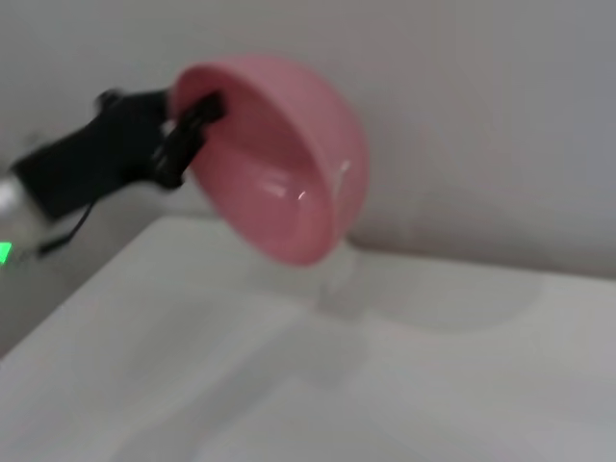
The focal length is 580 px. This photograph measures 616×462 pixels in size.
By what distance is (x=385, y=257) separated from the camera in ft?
1.987

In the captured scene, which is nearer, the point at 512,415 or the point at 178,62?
the point at 512,415

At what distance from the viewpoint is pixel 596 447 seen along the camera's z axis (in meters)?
0.384

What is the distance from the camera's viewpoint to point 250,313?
60.7 centimetres

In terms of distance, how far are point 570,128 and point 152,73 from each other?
0.430 meters

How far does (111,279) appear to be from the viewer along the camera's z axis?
0.800 meters

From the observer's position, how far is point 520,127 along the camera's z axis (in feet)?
1.526

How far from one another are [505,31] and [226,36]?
0.853 ft

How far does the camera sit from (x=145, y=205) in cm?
88.1

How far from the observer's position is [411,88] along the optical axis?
488 millimetres

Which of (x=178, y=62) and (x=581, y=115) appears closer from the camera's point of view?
(x=581, y=115)

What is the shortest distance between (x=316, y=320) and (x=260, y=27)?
0.903 feet

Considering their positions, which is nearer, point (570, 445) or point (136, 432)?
point (570, 445)

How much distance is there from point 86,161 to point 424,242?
1.077ft

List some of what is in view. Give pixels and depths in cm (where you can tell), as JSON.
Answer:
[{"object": "table", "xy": [385, 385], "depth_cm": 47.4}, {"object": "bowl", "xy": [288, 183]}]

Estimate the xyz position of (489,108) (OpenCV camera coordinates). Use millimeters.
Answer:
(139, -99, 466)

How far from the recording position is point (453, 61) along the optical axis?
17.89 inches

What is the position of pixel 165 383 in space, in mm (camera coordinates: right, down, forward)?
(-147, 149, 578)
